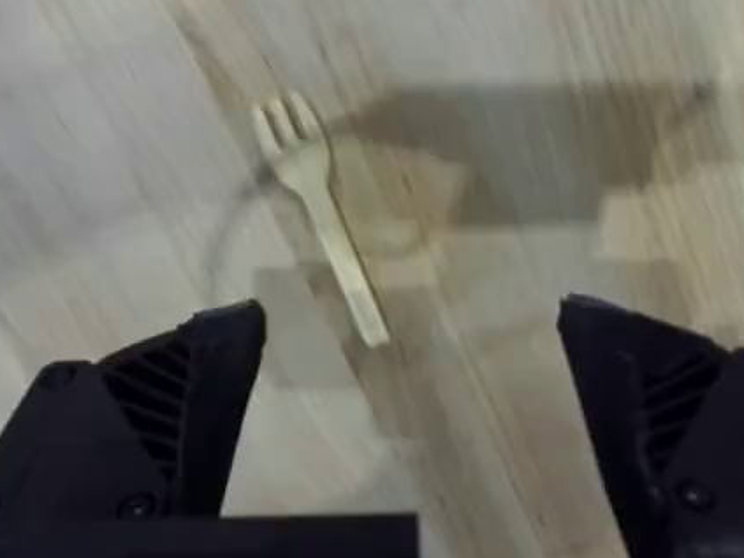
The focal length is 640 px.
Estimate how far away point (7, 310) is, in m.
0.286
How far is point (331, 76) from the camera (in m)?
0.255
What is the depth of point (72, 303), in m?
0.285
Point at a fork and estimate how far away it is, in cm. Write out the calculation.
Position in the image: (285, 120)
Edge pixels: (272, 101), (388, 332)
Size in the image = √((388 - 272)² + (332 - 101)²) = 258 px
Actual size ≈ 10.9 cm
Depth = focal length · actual size / size in the image = 640 · 10.9 / 258 = 27.0 cm
